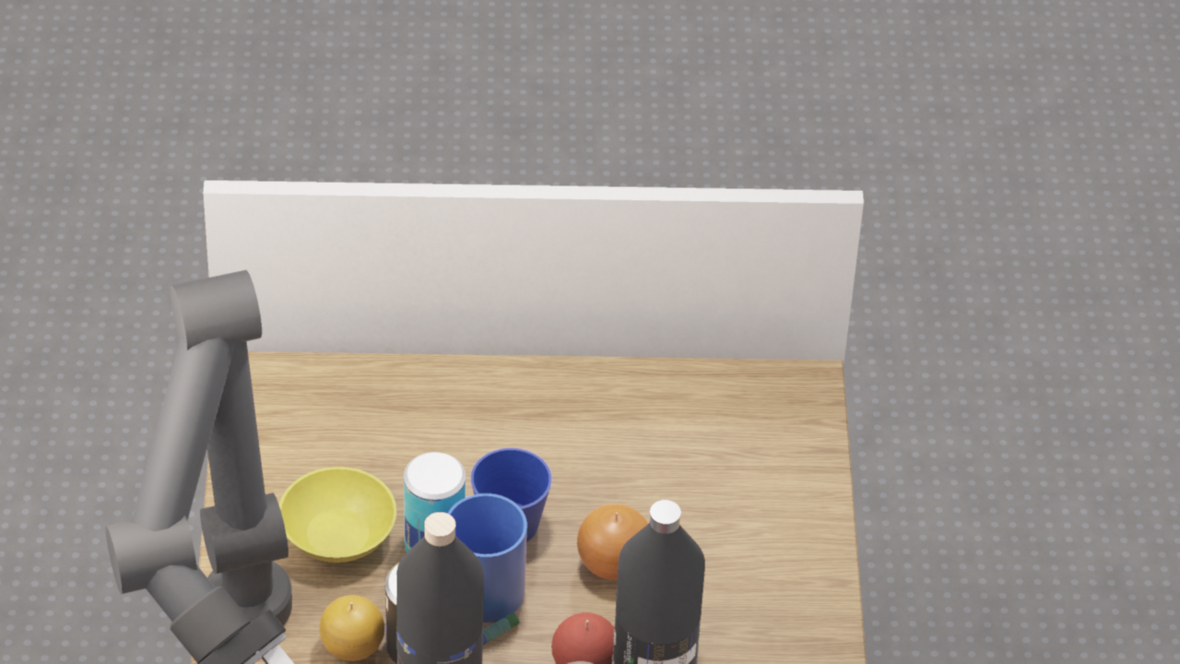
> Work out how far the battery at pixel (500, 627) is from the camera's viewpoint. [meters] Use a full sentence.
The range from the camera to the battery at pixel (500, 627) is 3.8 m.
> How far does the camera sit from the bottle at pixel (440, 598), in meters? Use a full sentence.
Looking through the camera, the bottle at pixel (440, 598) is about 3.5 m away.
> please estimate depth for point (890, 155)
[meters] Use a full sentence.
Measured from the camera, point (890, 155) is 5.7 m away.
> So how far away from us is the cup at pixel (515, 481) in this picture, in meters? Use a full sentence.
Measured from the camera, the cup at pixel (515, 481) is 3.9 m away.
> What's the 3D distance point (890, 155) to the bottle at pixel (440, 598), in meters? Use a full sentence.
The estimated distance from the bottle at pixel (440, 598) to point (890, 155) is 2.3 m.
> Depth of point (875, 409) from the viewer, in meters? Use a full sentence.
In camera coordinates, point (875, 409) has a depth of 5.3 m.
> How far from the camera would you say point (410, 410) is, in meters? Use a full sentence.
From the lens, point (410, 410) is about 4.0 m away.
